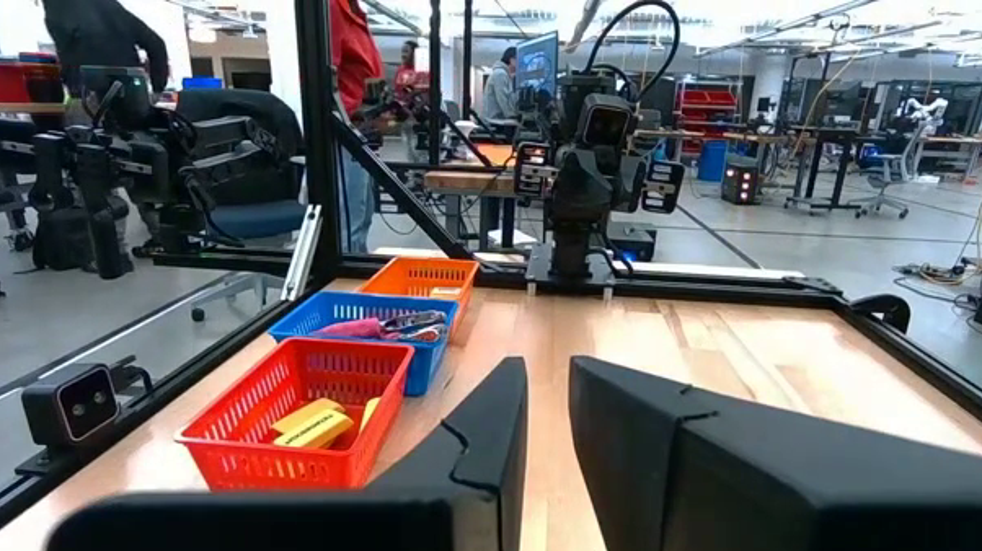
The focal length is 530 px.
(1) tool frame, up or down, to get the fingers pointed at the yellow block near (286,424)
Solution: You'd move down.
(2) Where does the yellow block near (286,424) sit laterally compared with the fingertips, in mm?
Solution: My estimate is 170 millimeters to the left.
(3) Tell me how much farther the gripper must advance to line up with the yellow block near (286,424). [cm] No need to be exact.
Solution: About 23 centimeters along the axis.
